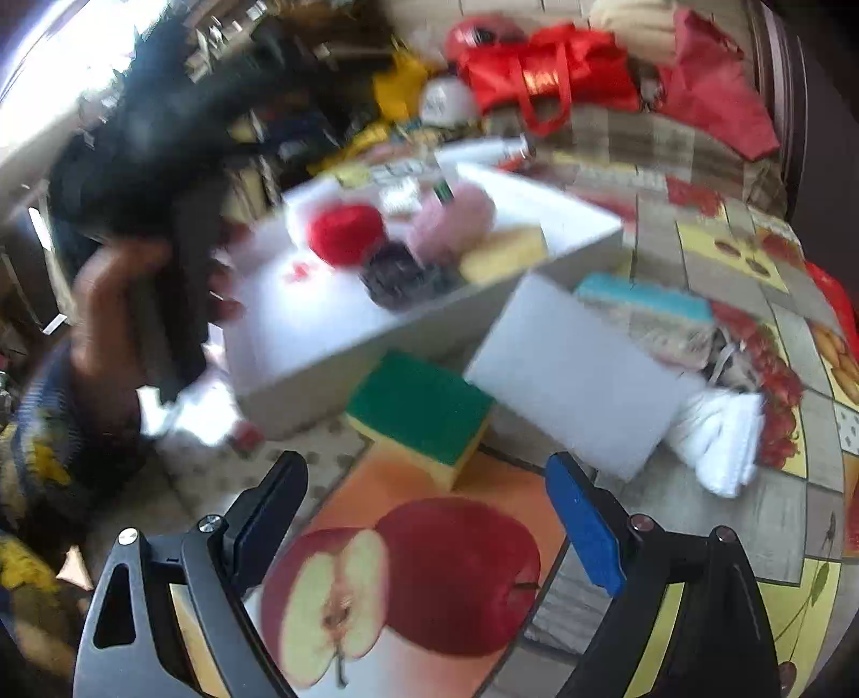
How much is the width of the scouring sponge located at [420, 413]?
approx. 59 mm
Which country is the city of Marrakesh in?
Marrakesh is in Morocco.
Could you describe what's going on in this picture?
Two gripper jaws reach over a table with a colorful fruit-patterned covering, where a green and yellow sponge, a white rectangular item and a white box of small objects are laid out. On the left, a person's hand holds a dark, blurry device. Red bags and other belongings are piled up in the background.
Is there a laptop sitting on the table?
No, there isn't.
So how far away from us is the foam block located at [574, 376] in this picture?
approx. 118 mm
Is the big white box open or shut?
Open at the top
